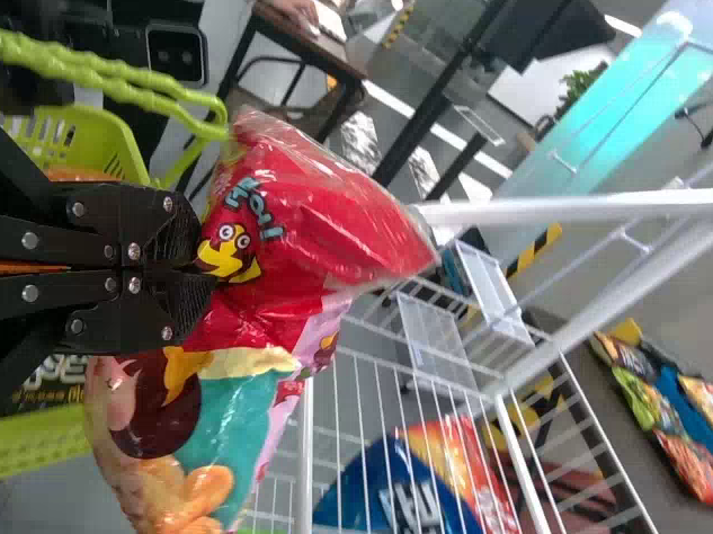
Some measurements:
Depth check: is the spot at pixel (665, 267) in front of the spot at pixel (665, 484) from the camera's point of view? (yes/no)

Yes.

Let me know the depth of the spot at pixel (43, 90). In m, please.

0.301

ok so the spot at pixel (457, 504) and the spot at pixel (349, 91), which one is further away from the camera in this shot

spot at pixel (349, 91)

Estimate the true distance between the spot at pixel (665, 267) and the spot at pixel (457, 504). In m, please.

0.288

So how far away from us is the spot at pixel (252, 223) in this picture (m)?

0.166

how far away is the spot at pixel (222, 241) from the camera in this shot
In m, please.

0.166

